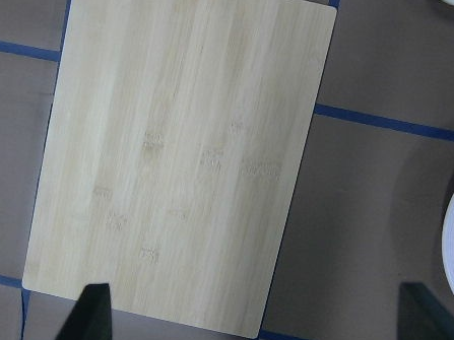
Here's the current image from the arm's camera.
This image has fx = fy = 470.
Can you tell me the distance from the gripper's fingers to the board located at (187,85)?
Answer:
around 0.301 m
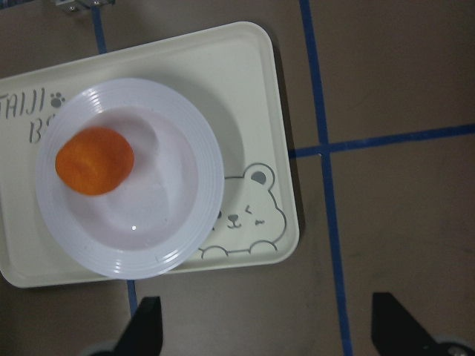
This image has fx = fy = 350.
Can you tell me the distance from the gripper's fingers to the orange?
Answer:
around 0.247 m
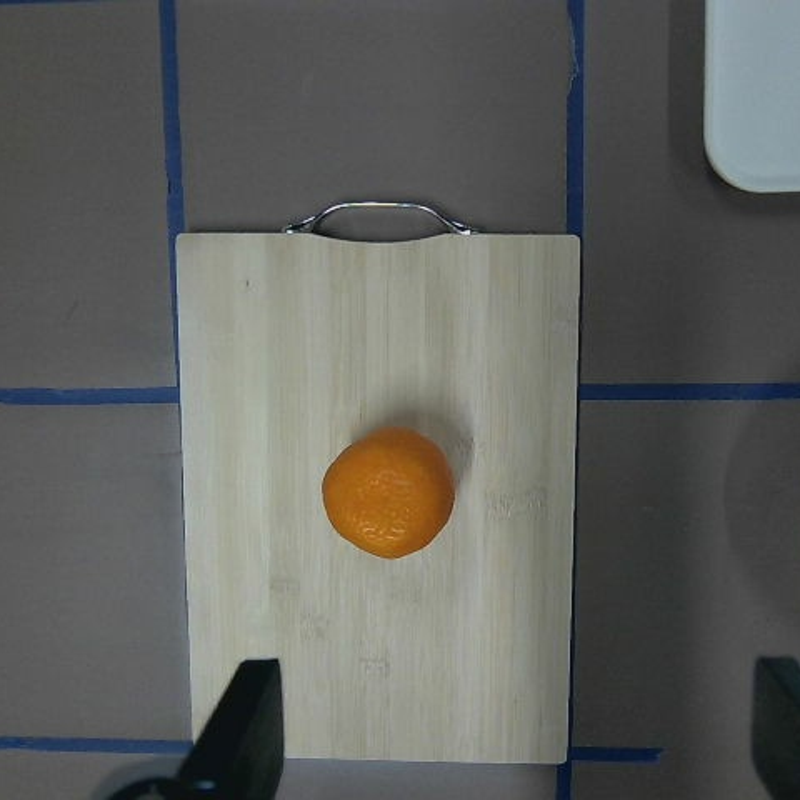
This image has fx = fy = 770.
Can you tell me the distance from the gripper's fingers to the orange?
Answer:
around 0.251 m
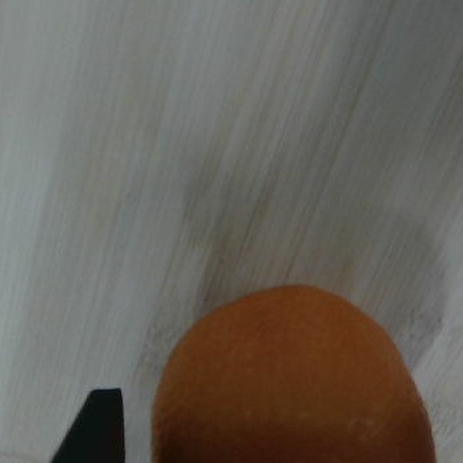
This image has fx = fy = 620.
Can you tell me the distance from the gripper's fingers to the orange?
Answer:
around 0.029 m
